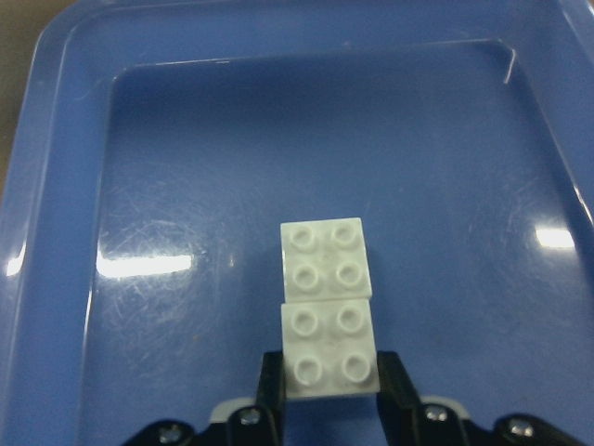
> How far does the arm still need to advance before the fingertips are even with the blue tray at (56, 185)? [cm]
About 2.3cm
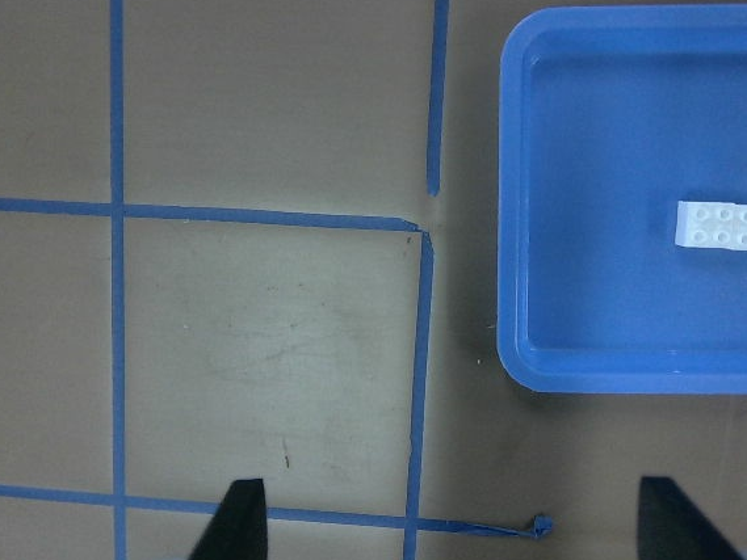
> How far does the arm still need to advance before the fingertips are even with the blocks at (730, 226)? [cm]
About 27.3cm
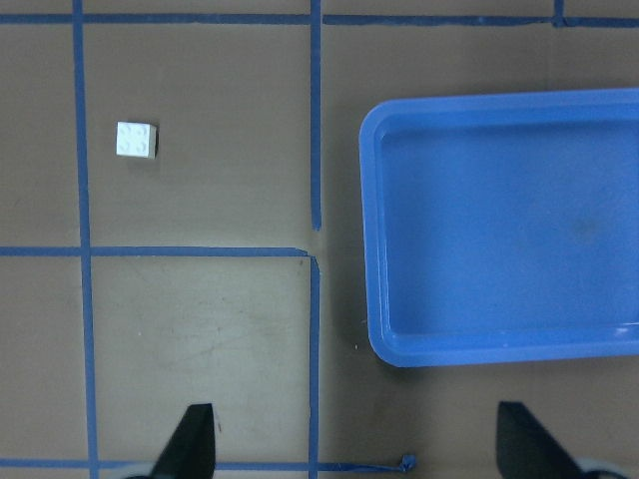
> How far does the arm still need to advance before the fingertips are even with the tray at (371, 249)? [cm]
About 30.1cm
